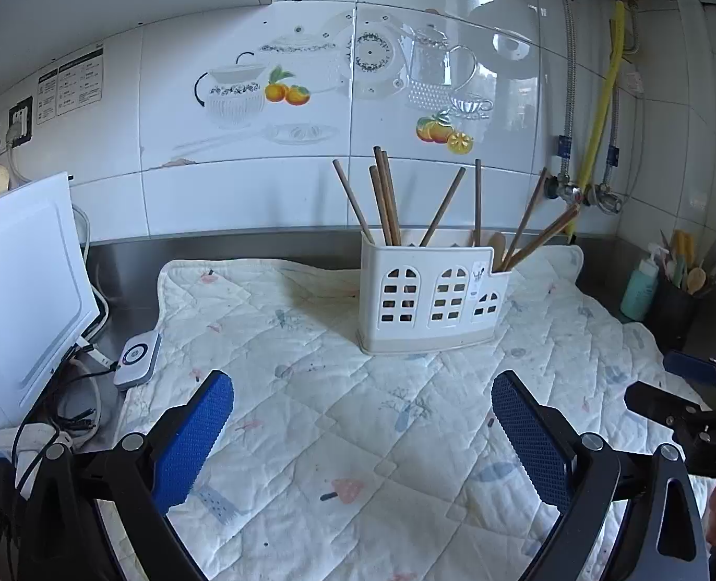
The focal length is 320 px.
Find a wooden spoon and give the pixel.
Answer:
[498,248]

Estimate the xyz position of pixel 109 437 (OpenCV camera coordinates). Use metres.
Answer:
(-0.258, 0.155, 0.233)

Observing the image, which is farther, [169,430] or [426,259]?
[426,259]

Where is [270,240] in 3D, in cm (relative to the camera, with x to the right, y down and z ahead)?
(-13.1, -7.4, 46.3)

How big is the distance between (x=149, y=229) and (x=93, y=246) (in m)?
0.124

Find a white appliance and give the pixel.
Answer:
[5, 290]

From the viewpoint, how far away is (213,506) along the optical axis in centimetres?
19.9

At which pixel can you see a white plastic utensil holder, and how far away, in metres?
(433, 300), 0.370 metres

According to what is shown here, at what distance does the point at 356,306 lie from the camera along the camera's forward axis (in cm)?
49.3

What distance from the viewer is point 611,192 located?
0.540 meters

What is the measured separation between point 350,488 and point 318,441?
58mm

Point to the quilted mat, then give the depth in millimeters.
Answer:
[339, 446], 271 millimeters

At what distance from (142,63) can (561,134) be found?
0.734 meters

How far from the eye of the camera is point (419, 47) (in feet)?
1.235

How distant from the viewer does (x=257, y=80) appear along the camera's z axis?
1.209 ft

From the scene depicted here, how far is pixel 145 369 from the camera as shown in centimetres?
31.3

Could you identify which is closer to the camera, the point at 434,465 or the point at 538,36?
the point at 434,465

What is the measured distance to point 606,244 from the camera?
57.3cm

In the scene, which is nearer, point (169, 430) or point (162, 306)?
point (169, 430)

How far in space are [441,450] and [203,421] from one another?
24.8 centimetres

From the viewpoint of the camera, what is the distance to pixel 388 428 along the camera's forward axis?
0.294 m
